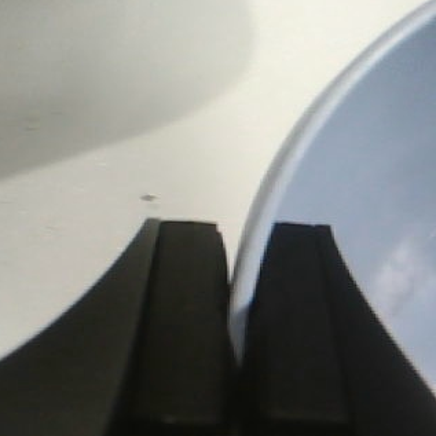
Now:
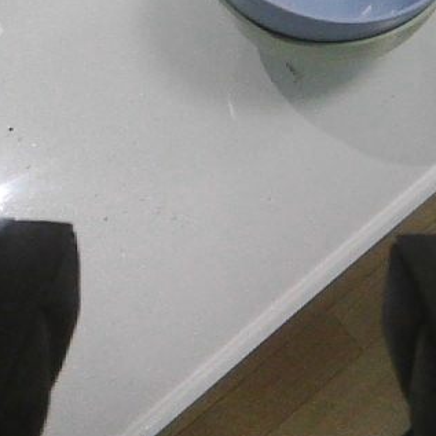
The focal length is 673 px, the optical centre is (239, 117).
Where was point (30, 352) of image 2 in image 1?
on the gripper
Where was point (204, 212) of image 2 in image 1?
out of view
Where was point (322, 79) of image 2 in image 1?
out of view
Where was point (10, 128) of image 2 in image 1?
hidden
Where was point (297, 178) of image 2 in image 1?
out of view
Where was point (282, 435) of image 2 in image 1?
hidden
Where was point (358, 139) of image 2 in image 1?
out of view
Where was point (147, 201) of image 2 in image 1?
out of view
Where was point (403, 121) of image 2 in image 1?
out of view
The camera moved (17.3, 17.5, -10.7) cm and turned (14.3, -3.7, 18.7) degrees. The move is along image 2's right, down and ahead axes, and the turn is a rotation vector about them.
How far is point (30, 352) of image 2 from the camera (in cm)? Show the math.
Match in image 1: it moves with the camera, so can't triangulate
Depth by eye ≈ 8.8 cm
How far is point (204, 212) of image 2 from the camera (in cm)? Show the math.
Match in image 1: out of view, so can't triangulate
Depth by eye ≈ 35.1 cm
